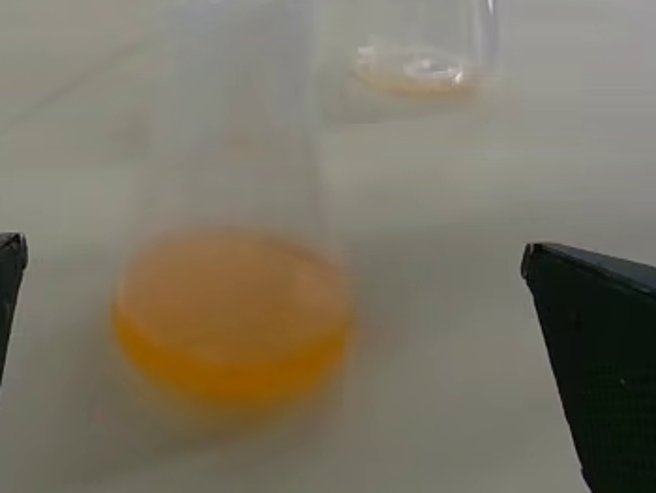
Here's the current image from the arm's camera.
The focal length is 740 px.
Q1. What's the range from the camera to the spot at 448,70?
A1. 45.1 cm

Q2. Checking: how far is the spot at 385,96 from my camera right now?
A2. 44.7 cm

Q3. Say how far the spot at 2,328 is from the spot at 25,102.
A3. 37.5 cm

